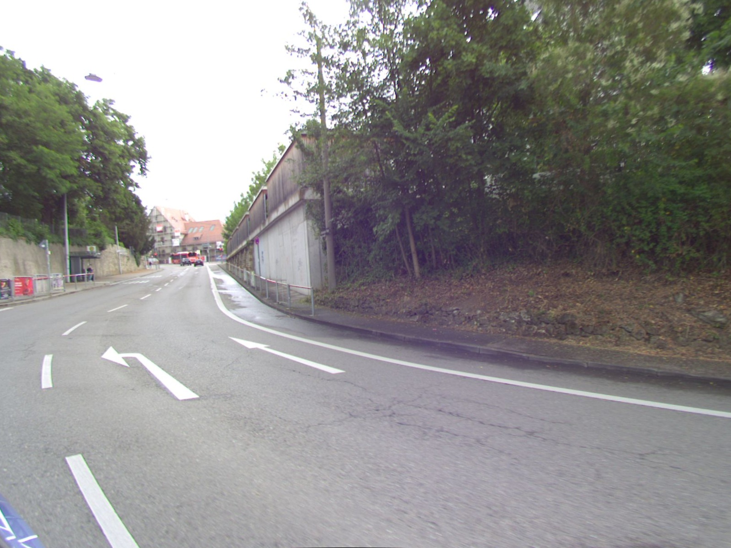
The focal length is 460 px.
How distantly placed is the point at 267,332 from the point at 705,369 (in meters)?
9.98

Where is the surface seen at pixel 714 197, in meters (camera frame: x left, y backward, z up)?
(-7.00, -9.37, 1.49)

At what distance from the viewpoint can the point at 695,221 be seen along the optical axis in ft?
31.1

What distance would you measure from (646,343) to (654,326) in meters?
0.34

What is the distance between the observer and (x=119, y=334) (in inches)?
487

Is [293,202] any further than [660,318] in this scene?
Yes

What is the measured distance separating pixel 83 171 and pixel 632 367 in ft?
143

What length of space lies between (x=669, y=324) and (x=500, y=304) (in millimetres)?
3322

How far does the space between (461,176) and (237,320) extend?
9237mm

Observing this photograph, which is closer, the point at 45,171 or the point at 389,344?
the point at 389,344

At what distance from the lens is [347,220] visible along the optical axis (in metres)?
16.8

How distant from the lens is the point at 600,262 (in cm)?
1062

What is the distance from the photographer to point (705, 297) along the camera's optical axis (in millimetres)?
8909

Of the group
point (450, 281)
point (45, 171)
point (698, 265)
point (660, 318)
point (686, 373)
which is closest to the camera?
point (686, 373)

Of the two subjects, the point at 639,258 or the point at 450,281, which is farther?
the point at 450,281

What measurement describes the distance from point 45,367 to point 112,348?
7.02 feet

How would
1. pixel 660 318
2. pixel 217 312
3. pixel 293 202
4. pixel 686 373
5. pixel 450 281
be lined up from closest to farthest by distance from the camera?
pixel 686 373 → pixel 660 318 → pixel 450 281 → pixel 217 312 → pixel 293 202

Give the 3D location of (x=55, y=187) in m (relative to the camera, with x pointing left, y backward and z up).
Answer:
(22.19, -31.98, 6.04)

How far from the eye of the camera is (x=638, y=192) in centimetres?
935

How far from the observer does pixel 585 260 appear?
11.4m

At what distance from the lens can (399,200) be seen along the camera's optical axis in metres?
12.5

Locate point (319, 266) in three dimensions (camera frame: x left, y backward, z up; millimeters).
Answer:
(2055, -20319, 349)

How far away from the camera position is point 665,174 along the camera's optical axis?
10408mm
